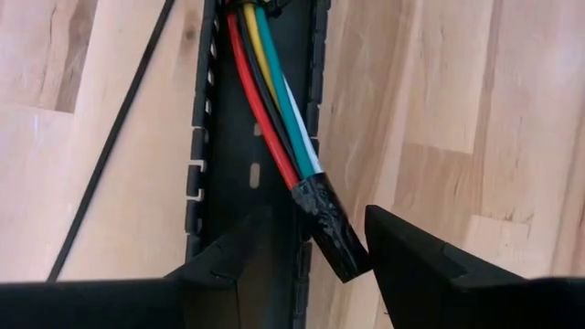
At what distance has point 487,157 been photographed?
6.88 inches

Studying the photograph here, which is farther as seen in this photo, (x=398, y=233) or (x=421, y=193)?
(x=421, y=193)

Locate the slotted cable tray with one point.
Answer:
(232,174)

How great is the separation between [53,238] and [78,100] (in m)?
0.07

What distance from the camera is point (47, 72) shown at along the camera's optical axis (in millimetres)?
153

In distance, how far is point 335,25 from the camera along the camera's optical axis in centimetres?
17.0

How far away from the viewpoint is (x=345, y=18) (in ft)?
0.56

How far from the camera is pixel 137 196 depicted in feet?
0.51

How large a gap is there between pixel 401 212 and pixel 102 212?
16.1 centimetres

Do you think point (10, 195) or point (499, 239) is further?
point (499, 239)

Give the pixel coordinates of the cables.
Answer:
(273, 109)

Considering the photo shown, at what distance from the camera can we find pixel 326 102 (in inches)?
6.57

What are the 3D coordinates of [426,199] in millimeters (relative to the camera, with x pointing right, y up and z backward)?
(76, -18, -170)

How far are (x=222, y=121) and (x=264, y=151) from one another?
27 mm

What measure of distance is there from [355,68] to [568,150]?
14.1cm

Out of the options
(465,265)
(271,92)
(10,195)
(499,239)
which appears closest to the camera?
(465,265)

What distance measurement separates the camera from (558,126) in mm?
180

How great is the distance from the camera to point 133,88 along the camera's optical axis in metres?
0.16

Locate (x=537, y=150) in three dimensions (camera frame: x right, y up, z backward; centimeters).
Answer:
(14.7, 1.1, -17.8)
